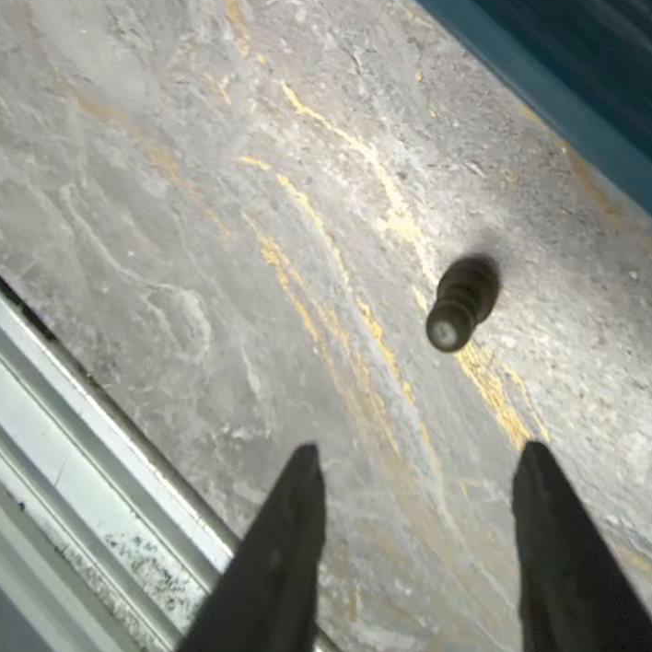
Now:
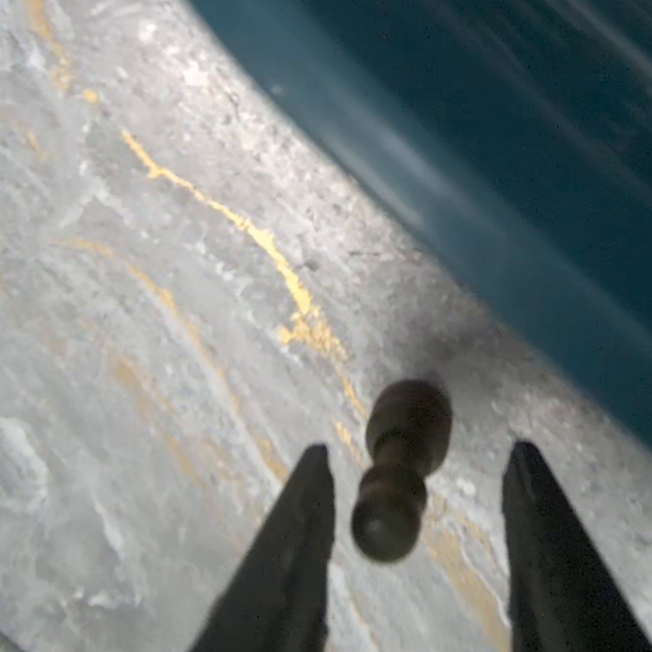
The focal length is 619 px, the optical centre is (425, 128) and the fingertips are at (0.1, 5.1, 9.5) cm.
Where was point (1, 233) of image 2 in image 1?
[195, 154]
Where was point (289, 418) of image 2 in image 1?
[383, 288]
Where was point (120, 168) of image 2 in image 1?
[277, 108]
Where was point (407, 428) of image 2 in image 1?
[466, 283]
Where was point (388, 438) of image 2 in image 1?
[452, 288]
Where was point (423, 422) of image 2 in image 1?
[477, 279]
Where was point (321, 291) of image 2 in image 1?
[409, 193]
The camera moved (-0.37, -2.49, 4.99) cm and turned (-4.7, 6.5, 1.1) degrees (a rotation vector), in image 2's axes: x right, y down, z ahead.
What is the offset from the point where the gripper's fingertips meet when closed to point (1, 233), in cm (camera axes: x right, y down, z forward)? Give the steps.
Same point in image 1: (195, 154)
Lens distortion: small
Corrected for the turn = (195, 154) rotated by (4.7, -6.5, -1.1) degrees = (111, 109)
Shift in y = 109 − 233 = -124 px
Pixels from centre = 109 − 128 = -19 px
Depth = (focal length × move down − pixels from centre × move ahead) ÷ shift = (619 × (-2.49) − (-19) × 4.99) ÷ (-124) = (-1541.31 − (-94.81)) ÷ (-124) = -1446.5 ÷ (-124) = 11.7 cm
Right of the camera = (x − centre x) × depth ÷ focal length = (1 − 425) × 11.7 ÷ 619 = -8.0 cm
Down from the camera = (y − centre y) × depth ÷ focal length = (233 − 128) × 11.7 ÷ 619 = 2.0 cm
Offset = (right, down, depth) − fingertips = (-8.0, 2.0, 11.7) − (0.1, 5.1, 9.5) = (-8.1, -3.1, 2.2) cm
Between the fingers? no
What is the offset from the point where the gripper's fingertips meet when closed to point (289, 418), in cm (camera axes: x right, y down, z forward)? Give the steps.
Same point in image 1: (383, 288)
Lens distortion: small
Corrected for the turn = (383, 288) rotated by (4.7, -6.5, -1.1) degrees = (316, 238)
Shift in y = 238 − 418 = -180 px
Pixels from centre = 238 − 128 = 110 px
Depth = (focal length × move down − pixels from centre × move ahead) ÷ shift = (619 × (-2.49) − 110 × 4.99) ÷ (-180) = (-1541.31 − 548.9) ÷ (-180) = -2090.21 ÷ (-180) = 11.6 cm
Right of the camera ≈ -2.5 cm
Down from the camera ≈ 5.1 cm
Offset = (right, down, depth) − fingertips = (-2.5, 5.1, 11.6) − (0.1, 5.1, 9.5) = (-2.6, 0.0, 2.1) cm
Between the fingers? no
